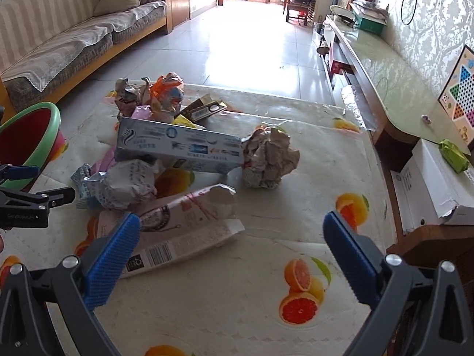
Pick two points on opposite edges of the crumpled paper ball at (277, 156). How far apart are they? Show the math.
Actual size ≈ 7.1 cm
Opposite edges: (243, 157), (299, 156)
Apparent size = √((299 - 243)² + (157 - 156)²) = 56 px
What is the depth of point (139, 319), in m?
0.163
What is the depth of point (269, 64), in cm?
158.9
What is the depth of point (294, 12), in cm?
270.8
